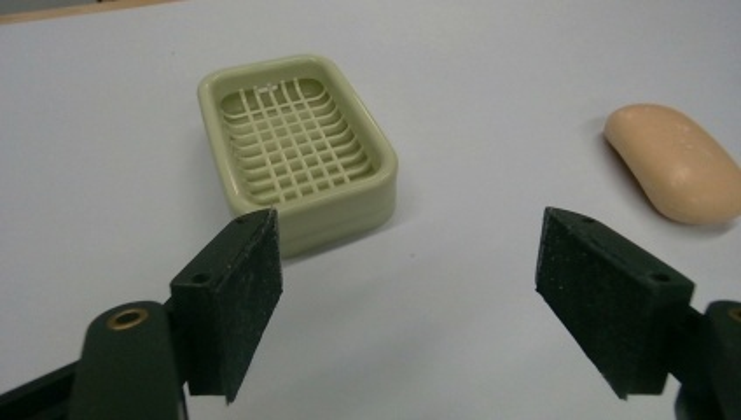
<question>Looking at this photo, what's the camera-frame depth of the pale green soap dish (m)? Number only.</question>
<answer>0.213</answer>
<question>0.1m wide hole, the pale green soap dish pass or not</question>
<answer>Yes</answer>
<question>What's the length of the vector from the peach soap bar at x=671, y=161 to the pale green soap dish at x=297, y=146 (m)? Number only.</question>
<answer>0.210</answer>
